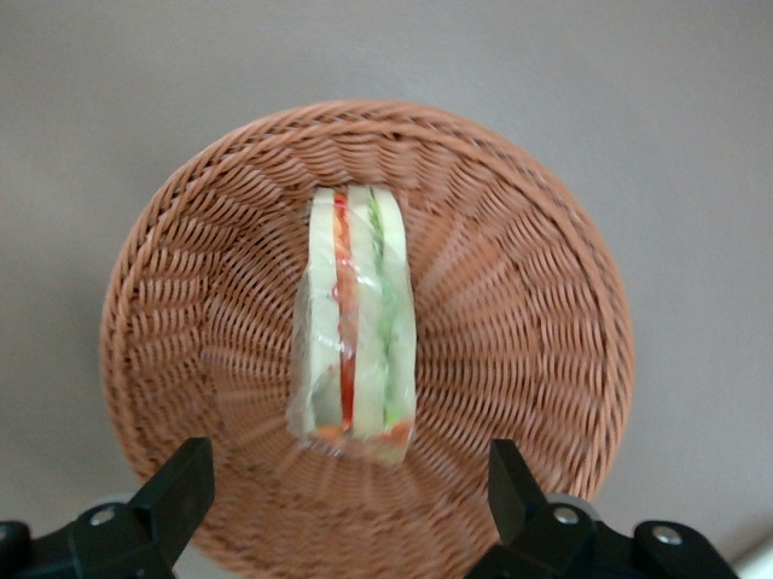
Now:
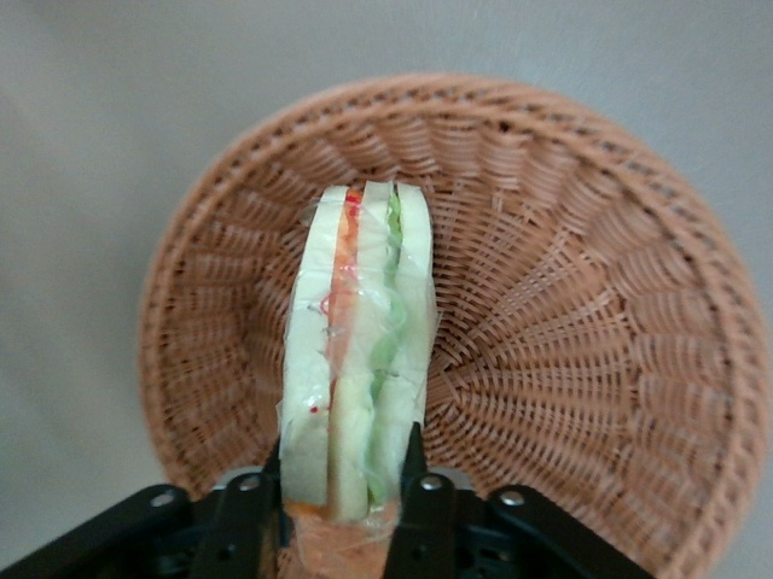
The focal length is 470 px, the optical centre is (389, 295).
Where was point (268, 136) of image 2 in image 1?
[201, 168]
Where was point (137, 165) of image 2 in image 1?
[71, 211]
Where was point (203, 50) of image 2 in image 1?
[123, 99]
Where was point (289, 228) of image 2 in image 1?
[228, 247]
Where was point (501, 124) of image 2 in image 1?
[394, 135]
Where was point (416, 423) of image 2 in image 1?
moved
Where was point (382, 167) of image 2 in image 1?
[303, 182]
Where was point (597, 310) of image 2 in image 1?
[498, 276]
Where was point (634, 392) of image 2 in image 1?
[539, 337]
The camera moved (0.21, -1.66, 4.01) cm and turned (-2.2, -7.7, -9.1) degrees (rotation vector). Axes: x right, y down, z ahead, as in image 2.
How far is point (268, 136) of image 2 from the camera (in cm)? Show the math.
In image 1: (201, 168)
Lens distortion: small
With the camera's turn undone = (201, 168) rotated by (2.2, 7.7, 9.1) degrees = (292, 131)
Parallax in x = 292 − 268 = 24 px
Pixels from centre = 292 − 389 = -97 px
Depth = (focal length × move right − pixels from centre × move ahead) ÷ parallax = (470 × 0.21 − (-97) × 4.01) ÷ 24 = (98.7 − (-388.97)) ÷ 24 = 487.67 ÷ 24 = 20.3 cm
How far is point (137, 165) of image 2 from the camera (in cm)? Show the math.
In image 1: (71, 211)
Lens distortion: small
With the camera's turn undone = (71, 211) rotated by (2.2, 7.7, 9.1) degrees = (170, 158)
Parallax in x = 170 − 137 = 33 px
Pixels from centre = 170 − 389 = -219 px
Depth = (focal length × move right − pixels from centre × move ahead) ÷ parallax = (470 × 0.21 − (-219) × 4.01) ÷ 33 = (98.7 − (-878.19)) ÷ 33 = 976.89 ÷ 33 = 29.6 cm
